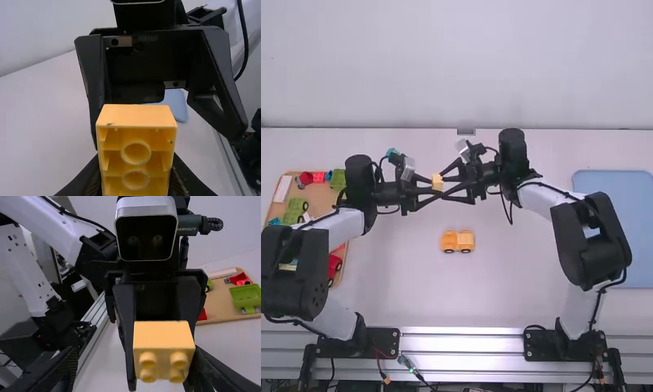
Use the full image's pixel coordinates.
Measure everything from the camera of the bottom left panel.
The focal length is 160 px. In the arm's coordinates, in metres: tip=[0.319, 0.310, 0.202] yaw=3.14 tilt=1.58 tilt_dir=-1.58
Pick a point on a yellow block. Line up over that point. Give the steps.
Yellow block: pixel (164, 334)
Where the gripper would land: (139, 367)
Gap right in the image ≈ 0.022 m
Gap up in the image ≈ 0.002 m
Image right, in the arm's axes = (cos(yaw), sin(yaw)) = (cos(3.14), sin(3.14)) = (-1.000, 0.002)
Image up, in the arm's axes = (-sin(yaw), cos(yaw)) = (-0.002, -1.000)
Move = gap right × image right + gap up × image up = 0.022 × (-1.000, 0.002) + 0.002 × (-0.002, -1.000) = (-0.022, -0.002) m
New position = tip + move = (0.319, 0.310) + (-0.022, -0.002) = (0.297, 0.308) m
Distance to move = √((-0.022)² + (-0.002)²) = 0.022 m
Lined up before the move (within 0.02 m)? 0.022 ≥ 0.02, so no
